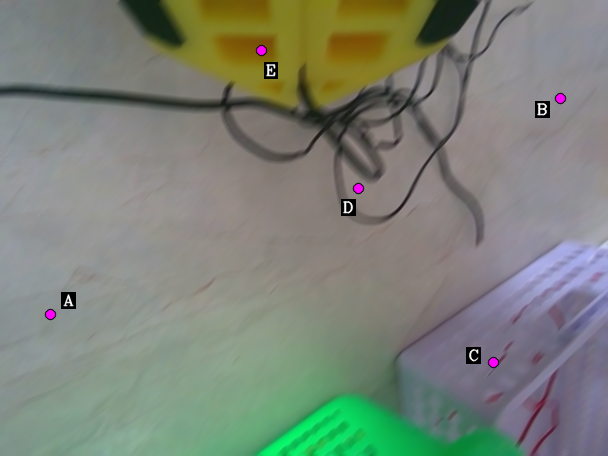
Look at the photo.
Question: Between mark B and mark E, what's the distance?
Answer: About 332mm apart.

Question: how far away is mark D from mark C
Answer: Around 142mm.

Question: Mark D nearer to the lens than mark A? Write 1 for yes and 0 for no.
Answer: 0

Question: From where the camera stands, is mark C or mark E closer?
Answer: Mark E sits closer.

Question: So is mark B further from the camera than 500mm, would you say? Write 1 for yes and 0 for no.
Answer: 0

